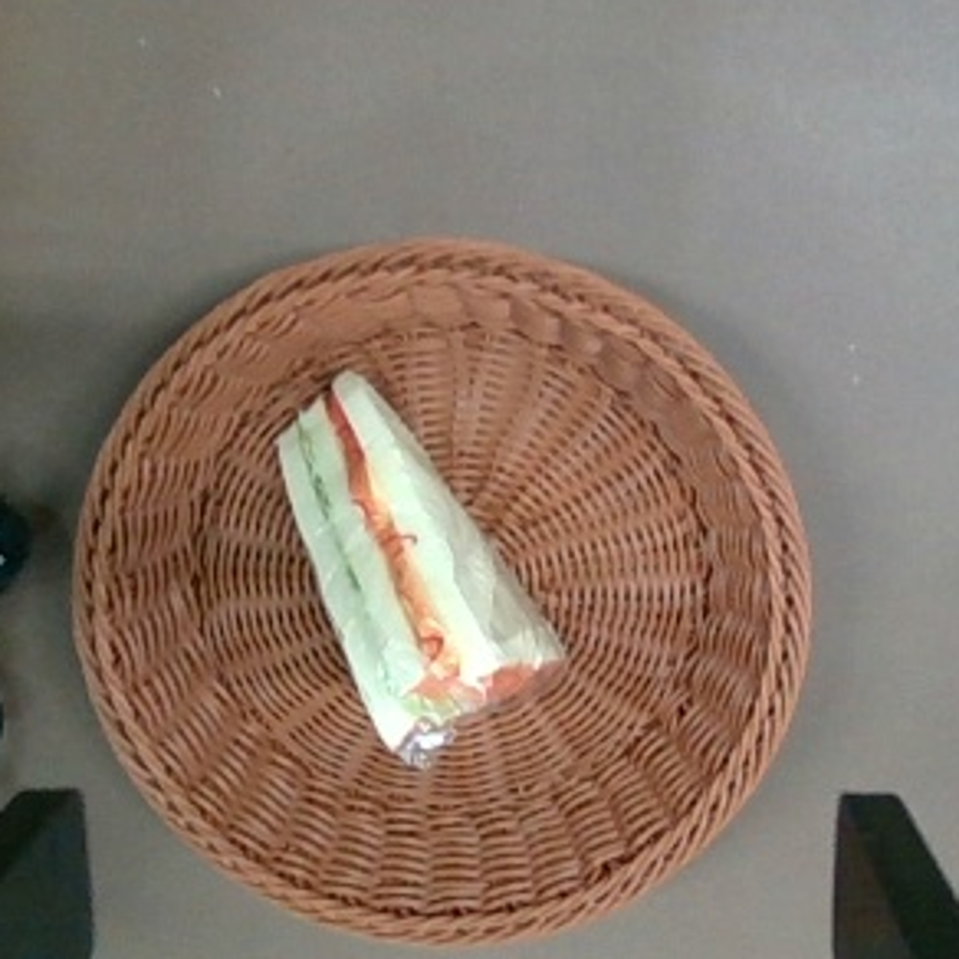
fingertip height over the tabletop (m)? about 0.392 m
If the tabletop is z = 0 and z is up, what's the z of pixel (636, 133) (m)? about 0.000 m
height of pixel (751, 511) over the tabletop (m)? about 0.046 m
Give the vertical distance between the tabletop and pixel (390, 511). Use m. about 0.077 m
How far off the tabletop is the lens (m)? about 0.545 m
